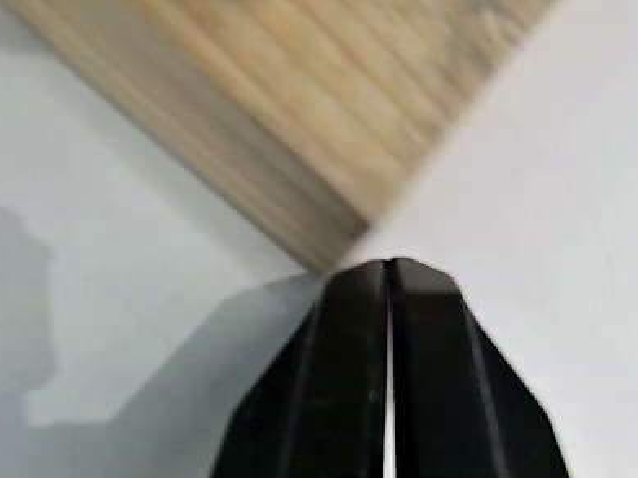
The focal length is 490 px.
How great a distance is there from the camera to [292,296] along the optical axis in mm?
102

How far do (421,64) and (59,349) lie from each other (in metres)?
0.081

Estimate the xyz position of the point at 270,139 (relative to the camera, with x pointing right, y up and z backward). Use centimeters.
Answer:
(-0.8, 1.6, -8.1)

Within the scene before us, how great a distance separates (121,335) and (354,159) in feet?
0.171

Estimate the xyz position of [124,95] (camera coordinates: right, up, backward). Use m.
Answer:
(-0.036, 0.027, -0.099)

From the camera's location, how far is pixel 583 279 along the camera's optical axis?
0.346ft

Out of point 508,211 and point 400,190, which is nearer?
point 400,190

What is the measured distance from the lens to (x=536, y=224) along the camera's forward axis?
10.6cm

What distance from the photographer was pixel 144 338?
0.093 meters

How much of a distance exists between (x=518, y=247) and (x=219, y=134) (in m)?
0.064

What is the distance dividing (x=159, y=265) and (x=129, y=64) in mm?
36

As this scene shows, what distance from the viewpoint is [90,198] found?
0.098m

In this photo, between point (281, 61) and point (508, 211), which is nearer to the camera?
point (281, 61)

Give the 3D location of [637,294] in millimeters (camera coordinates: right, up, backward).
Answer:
(74, -13, -108)

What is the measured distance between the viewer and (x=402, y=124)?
8.5 centimetres

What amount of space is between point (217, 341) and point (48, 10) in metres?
0.067

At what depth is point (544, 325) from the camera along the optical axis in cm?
9.9

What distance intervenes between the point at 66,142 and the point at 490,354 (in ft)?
0.281

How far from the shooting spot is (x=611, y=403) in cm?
9.7

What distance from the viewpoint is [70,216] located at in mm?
96
